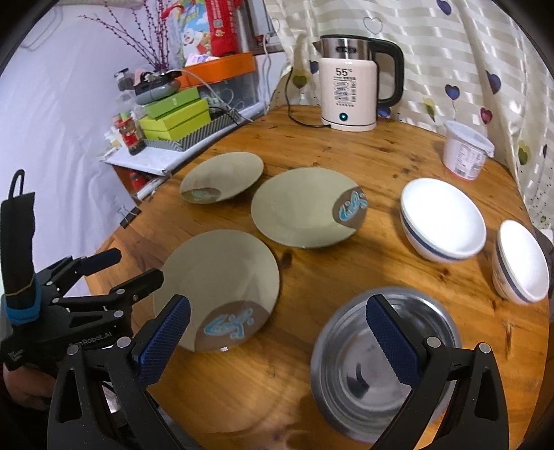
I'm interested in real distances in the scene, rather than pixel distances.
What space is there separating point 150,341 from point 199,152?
57.6 centimetres

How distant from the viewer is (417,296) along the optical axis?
0.146m

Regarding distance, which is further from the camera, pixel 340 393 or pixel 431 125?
pixel 431 125

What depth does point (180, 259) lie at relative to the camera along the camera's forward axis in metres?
0.248

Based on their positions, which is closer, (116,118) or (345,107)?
(345,107)

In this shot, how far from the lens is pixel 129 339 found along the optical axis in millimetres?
64

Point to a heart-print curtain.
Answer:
(450, 52)

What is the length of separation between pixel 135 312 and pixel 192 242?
0.123 m

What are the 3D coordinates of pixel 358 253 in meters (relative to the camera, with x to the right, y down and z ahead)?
(0.093, 0.021, 0.230)

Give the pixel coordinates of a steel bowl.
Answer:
[384, 363]

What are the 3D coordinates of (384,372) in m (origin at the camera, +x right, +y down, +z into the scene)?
(0.096, 0.122, 0.142)

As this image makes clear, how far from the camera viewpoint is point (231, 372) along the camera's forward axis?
0.166 meters

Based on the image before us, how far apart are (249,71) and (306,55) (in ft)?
0.706

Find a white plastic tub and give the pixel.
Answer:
[466,151]

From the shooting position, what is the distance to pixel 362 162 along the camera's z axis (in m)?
0.346

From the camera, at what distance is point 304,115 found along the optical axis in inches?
21.27

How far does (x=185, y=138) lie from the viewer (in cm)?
48.4

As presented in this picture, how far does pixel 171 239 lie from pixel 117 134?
0.908 metres

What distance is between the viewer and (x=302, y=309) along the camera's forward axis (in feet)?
0.653
